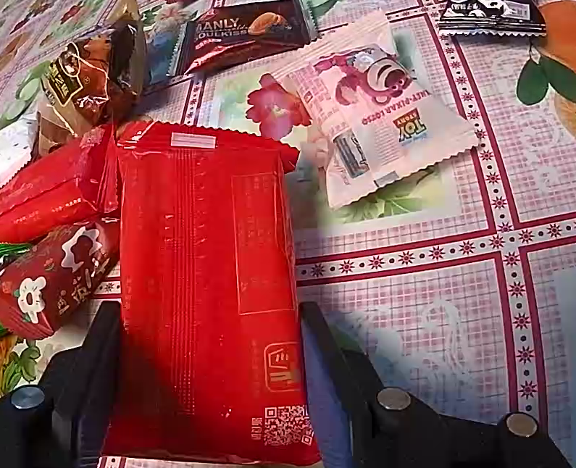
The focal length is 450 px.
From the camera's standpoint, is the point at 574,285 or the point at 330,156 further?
the point at 330,156

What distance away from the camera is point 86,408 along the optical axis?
2.93 inches

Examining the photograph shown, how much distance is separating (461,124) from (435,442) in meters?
0.10

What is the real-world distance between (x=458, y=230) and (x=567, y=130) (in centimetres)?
5.6

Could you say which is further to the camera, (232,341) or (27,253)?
(27,253)

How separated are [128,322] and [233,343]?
0.03m

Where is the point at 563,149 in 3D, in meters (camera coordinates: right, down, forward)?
(0.094, -0.025, 0.127)

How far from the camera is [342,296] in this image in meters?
0.13

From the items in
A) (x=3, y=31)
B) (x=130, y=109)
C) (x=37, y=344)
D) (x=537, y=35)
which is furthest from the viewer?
(x=3, y=31)

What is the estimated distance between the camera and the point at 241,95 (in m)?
0.20

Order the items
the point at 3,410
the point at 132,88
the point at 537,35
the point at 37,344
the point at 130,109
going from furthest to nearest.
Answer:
1. the point at 130,109
2. the point at 132,88
3. the point at 37,344
4. the point at 537,35
5. the point at 3,410

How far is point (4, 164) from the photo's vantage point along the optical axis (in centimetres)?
22.0

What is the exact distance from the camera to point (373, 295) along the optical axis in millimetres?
130

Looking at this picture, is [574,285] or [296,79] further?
[296,79]

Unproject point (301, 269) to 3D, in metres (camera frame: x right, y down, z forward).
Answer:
(0.004, 0.011, 0.143)

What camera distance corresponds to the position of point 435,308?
120 millimetres

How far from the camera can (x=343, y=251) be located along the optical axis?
0.14 metres

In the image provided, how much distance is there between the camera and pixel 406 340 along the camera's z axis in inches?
4.66

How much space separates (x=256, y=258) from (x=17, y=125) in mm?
218

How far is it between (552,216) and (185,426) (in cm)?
11.8

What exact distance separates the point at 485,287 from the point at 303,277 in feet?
0.19

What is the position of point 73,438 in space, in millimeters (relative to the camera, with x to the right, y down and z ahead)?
(-36, 38, 67)

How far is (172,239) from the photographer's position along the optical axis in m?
0.12
